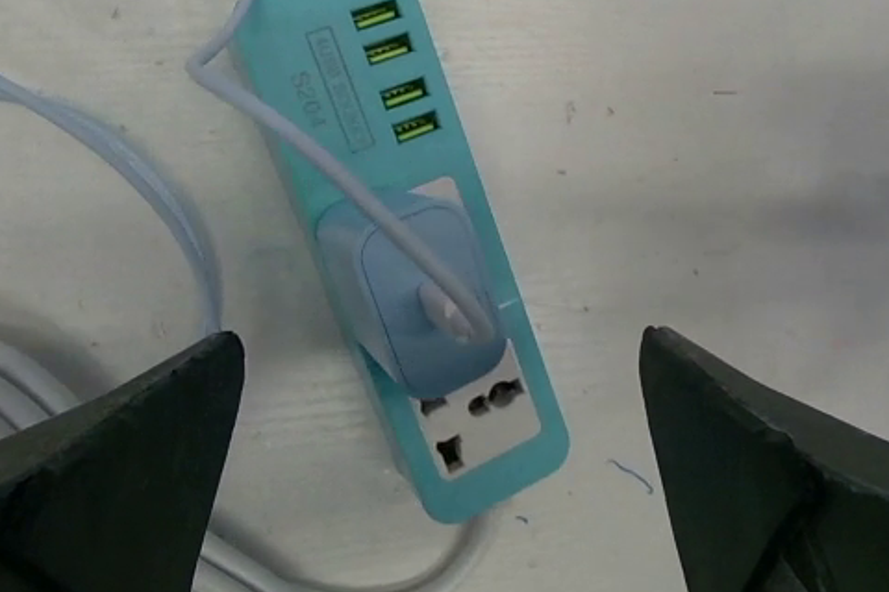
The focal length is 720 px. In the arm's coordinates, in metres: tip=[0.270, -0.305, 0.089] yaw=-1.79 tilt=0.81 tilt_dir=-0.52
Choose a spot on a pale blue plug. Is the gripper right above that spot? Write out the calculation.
Pale blue plug: at (415, 293)
Where the gripper would land: (424, 329)
Offset right in the image: about -0.002 m
Offset up in the image: about 0.009 m
Image right, in the arm's axes = (cos(yaw), sin(yaw)) = (cos(-1.79), sin(-1.79)) = (-0.217, -0.976)
Image up, in the arm's axes = (-sin(yaw), cos(yaw)) = (0.976, -0.217)
Move = offset right * image right + offset up * image up = -0.002 * (-0.217, -0.976) + 0.009 * (0.976, -0.217) = (0.009, 0.000) m
New position = tip + move = (0.270, -0.305) + (0.009, 0.000) = (0.279, -0.305) m
Distance to move = sqrt(0.009^2 + 0.000^2) = 0.009 m
Lined up (within 0.02 m)? 0.009 < 0.02, so yes
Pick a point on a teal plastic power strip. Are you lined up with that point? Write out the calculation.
Teal plastic power strip: at (343, 54)
Where the gripper would land: (424, 329)
Offset right in the image: about -0.013 m
Offset up in the image: about 0.066 m
Image right, in the arm's axes = (cos(yaw), sin(yaw)) = (cos(-1.79), sin(-1.79)) = (-0.217, -0.976)
Image up, in the arm's axes = (-sin(yaw), cos(yaw)) = (0.976, -0.217)
Move = offset right * image right + offset up * image up = -0.013 * (-0.217, -0.976) + 0.066 * (0.976, -0.217) = (0.067, -0.002) m
New position = tip + move = (0.270, -0.305) + (0.067, -0.002) = (0.337, -0.307) m
Distance to move = sqrt(0.067^2 + (-0.002)^2) = 0.067 m
Lined up (within 0.02 m)? 0.067 >= 0.02, so no
